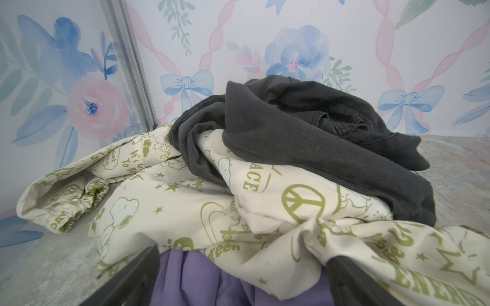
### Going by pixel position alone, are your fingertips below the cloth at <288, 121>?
yes

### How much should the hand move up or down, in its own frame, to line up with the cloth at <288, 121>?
49 mm up

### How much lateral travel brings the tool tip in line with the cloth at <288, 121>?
40 mm to the right

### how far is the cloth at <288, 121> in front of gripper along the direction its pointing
76 mm

